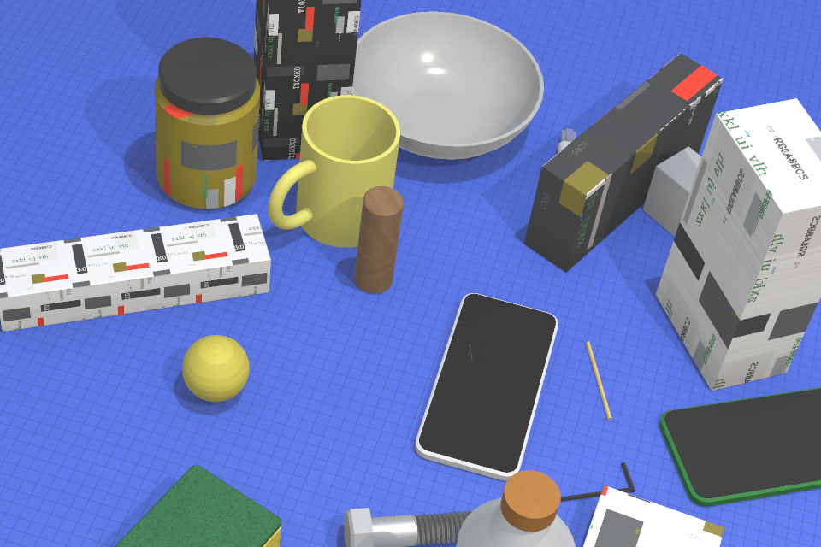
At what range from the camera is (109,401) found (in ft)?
3.541

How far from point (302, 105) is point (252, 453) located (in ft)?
0.918

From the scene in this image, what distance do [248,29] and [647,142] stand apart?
36.0cm

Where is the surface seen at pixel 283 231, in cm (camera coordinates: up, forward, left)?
(3.1, 119.5, 9.3)

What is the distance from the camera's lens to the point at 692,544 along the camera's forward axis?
3.338 ft

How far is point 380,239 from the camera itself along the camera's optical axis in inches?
44.08

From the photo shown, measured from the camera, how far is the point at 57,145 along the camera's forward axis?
4.030 ft

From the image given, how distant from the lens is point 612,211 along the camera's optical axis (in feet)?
3.940

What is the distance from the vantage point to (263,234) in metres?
1.191

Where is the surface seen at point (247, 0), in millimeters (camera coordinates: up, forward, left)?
(228, 1361, 136)

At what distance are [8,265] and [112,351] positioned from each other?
9.0 cm

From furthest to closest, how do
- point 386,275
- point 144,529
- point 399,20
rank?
point 399,20 → point 386,275 → point 144,529

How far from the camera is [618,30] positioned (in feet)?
4.545

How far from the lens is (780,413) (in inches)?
44.10

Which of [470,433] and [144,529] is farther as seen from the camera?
[470,433]

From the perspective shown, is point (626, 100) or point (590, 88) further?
point (590, 88)

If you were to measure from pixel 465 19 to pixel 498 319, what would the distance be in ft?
0.928
